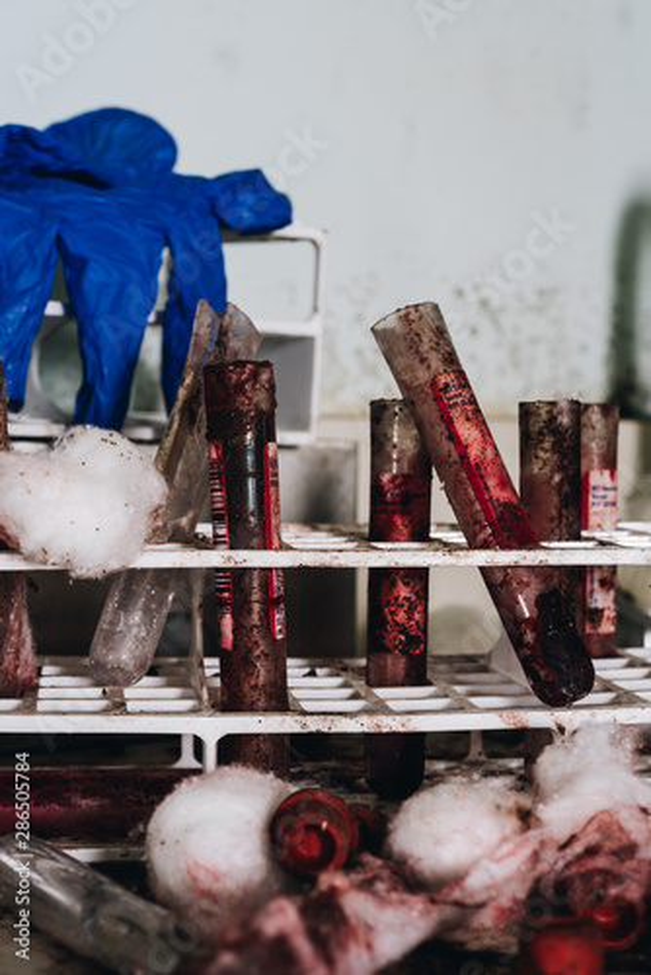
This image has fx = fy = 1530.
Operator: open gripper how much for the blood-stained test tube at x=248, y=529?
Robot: 1.5 cm
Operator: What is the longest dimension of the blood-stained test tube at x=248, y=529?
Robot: 9.5 cm
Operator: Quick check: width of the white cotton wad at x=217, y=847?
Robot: 3.1 cm
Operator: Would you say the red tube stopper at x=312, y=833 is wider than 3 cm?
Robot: no
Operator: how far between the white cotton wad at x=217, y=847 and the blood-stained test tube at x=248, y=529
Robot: 7.6 cm
